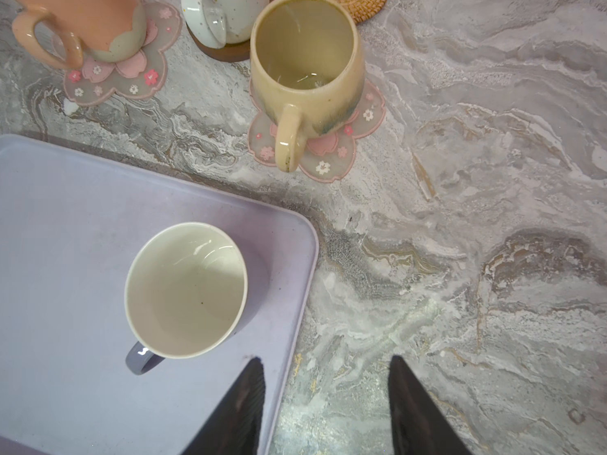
Horizontal and vertical move so the jaws point at the beige-yellow cup at pixel (307, 49)? No need to be exact.
=> Left: 1 centimeter / up: 10 centimeters.
Break down the path from the hand to the pink flower coaster at pixel (328, 156) into its three gripper-frame parts. No need to be exact.
=> Right: 1 centimeter / up: 1 centimeter / forward: 23 centimeters.
how far the dark brown coaster at pixel (233, 52) from gripper fingers
No need to be exact.
=> ~33 centimeters.
